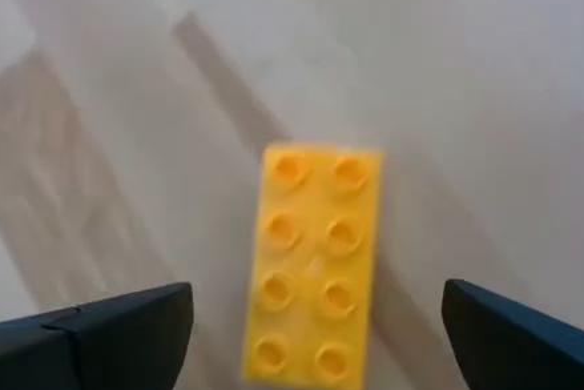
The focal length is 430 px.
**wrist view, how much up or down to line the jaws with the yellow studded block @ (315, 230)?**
up: 1.8 cm

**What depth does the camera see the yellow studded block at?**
10.5 cm

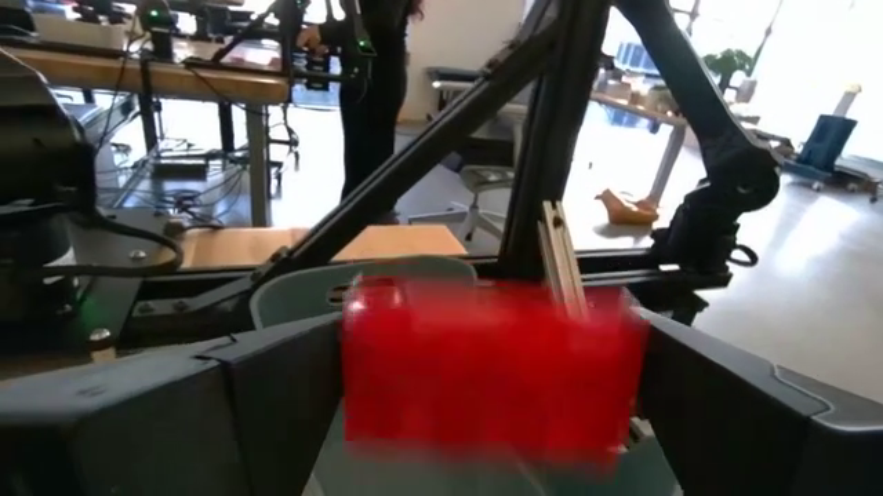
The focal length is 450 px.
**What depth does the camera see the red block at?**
9.2 cm

